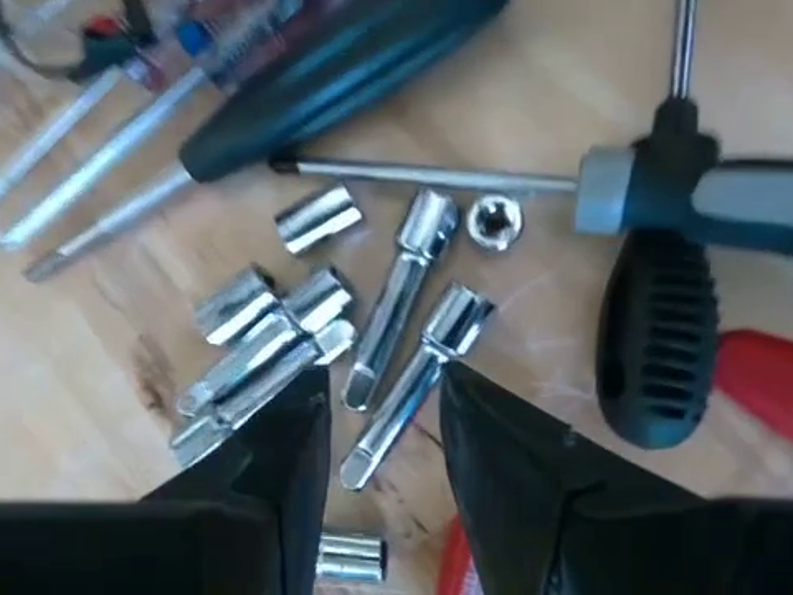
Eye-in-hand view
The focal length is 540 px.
Input: State whether the small socket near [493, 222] appears to the right or left of the fingertips in the image.
Output: right
Input: Quick question: if the gripper goes left, does it move away from the long silver shaft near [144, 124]?
Output: nope
Input: Does the gripper overshoot the small socket with its fingertips when it advances 3.5 cm in its pointing direction?
Output: nope
Input: Where is the long silver shaft relative to the ribbed black handle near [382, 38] in the image, left or right?
Output: left
